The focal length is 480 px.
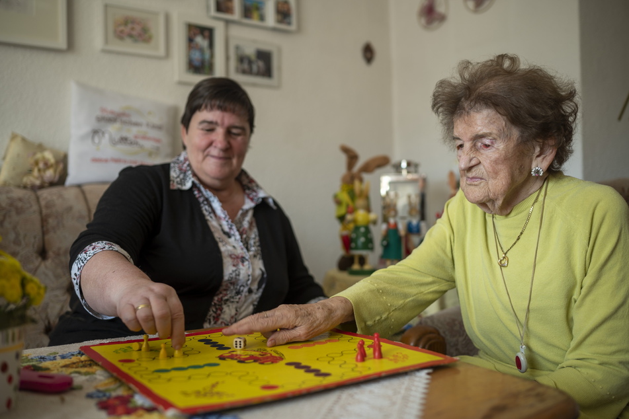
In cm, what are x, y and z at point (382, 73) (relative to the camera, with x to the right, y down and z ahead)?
(43, -87, 302)

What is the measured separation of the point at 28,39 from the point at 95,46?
0.25m

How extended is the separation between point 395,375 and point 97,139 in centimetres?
171

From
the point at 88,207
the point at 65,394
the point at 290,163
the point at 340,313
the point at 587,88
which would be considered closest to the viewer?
the point at 65,394

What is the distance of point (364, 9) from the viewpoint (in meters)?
2.94

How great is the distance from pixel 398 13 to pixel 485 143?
2265 mm

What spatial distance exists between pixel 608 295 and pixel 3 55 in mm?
2139

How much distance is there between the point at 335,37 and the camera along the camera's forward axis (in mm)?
2814

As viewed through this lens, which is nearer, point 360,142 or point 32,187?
point 32,187

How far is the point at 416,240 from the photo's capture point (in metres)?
2.56

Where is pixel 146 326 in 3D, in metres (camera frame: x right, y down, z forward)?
(-0.26, 0.18, 0.74)

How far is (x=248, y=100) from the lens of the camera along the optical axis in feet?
5.12

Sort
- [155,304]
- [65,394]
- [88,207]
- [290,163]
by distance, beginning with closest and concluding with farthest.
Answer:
[65,394] → [155,304] → [88,207] → [290,163]

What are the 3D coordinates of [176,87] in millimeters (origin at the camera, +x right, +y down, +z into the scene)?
(-651, -575, 2246)

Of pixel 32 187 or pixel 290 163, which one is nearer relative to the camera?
pixel 32 187

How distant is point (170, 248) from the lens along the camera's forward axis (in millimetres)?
1290

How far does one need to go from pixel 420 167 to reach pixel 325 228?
71 centimetres

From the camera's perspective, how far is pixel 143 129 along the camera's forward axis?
207 centimetres

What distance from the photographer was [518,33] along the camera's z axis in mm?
2312

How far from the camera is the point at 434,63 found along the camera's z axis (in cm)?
279

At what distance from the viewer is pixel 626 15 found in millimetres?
2146

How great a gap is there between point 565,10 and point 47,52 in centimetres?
221

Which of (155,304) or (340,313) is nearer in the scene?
(155,304)
